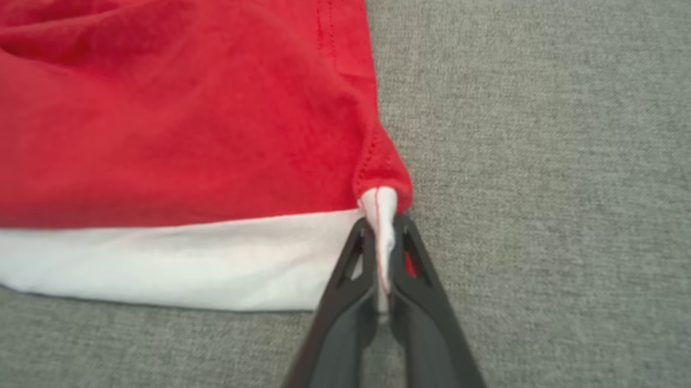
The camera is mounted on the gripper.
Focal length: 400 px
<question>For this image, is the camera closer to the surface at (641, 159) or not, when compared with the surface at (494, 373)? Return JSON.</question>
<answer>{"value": false}</answer>
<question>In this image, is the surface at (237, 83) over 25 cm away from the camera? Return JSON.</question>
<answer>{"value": false}</answer>
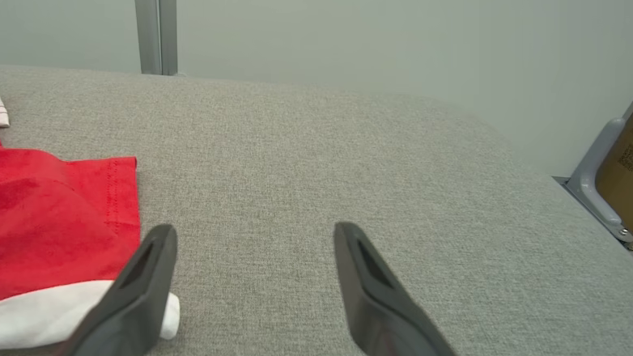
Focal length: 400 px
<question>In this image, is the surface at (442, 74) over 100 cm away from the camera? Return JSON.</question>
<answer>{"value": false}</answer>
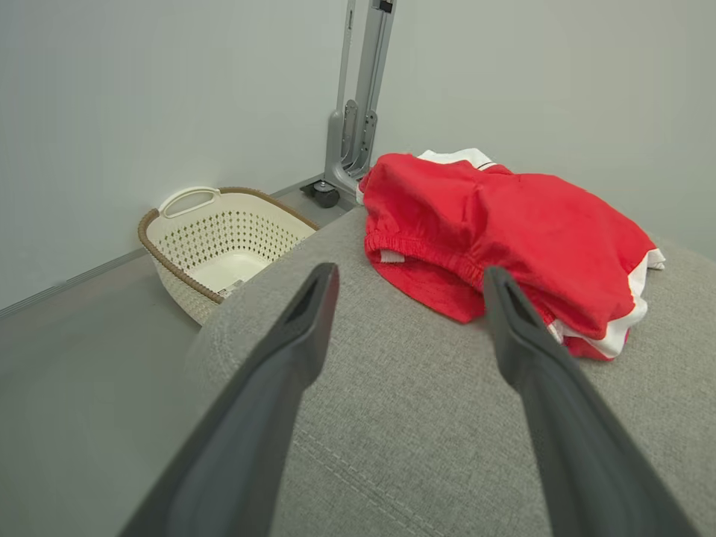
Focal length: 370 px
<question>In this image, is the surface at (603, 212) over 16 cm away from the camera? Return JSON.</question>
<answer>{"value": true}</answer>
